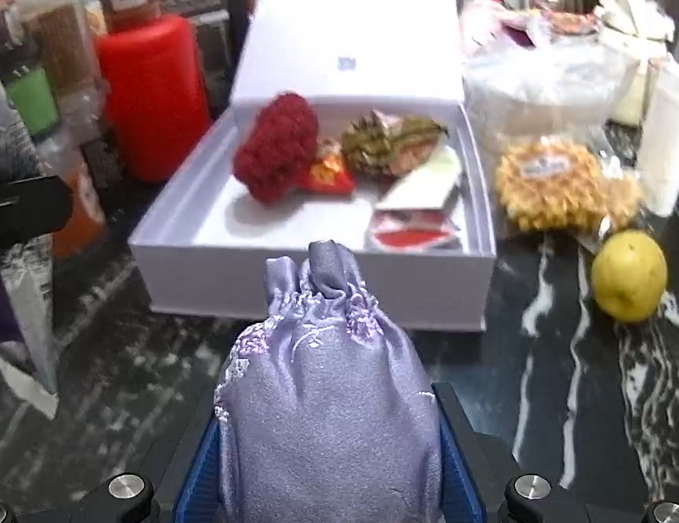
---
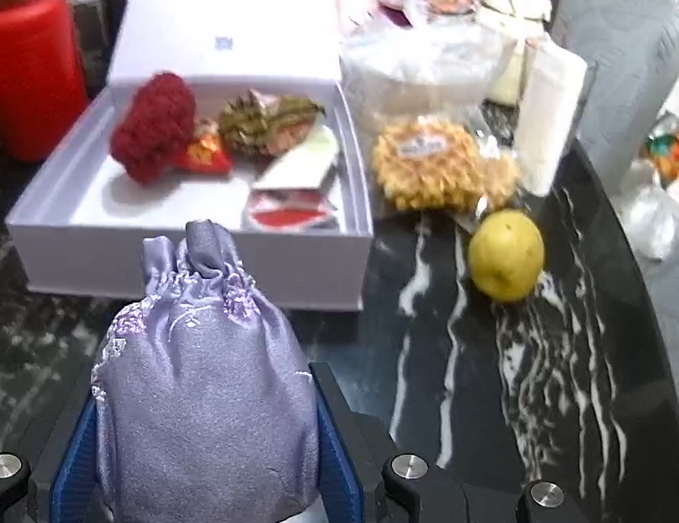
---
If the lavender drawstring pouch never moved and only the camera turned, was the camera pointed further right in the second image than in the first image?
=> yes
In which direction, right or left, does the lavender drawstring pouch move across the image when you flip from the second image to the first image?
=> right
